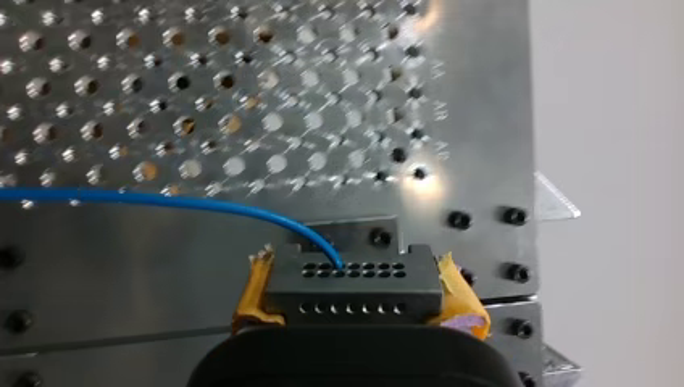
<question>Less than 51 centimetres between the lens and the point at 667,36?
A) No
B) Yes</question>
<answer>B) Yes</answer>
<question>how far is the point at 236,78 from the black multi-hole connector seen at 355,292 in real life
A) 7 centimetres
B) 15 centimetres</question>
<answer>B) 15 centimetres</answer>
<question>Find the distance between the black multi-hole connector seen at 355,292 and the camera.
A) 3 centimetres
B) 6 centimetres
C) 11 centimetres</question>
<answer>C) 11 centimetres</answer>
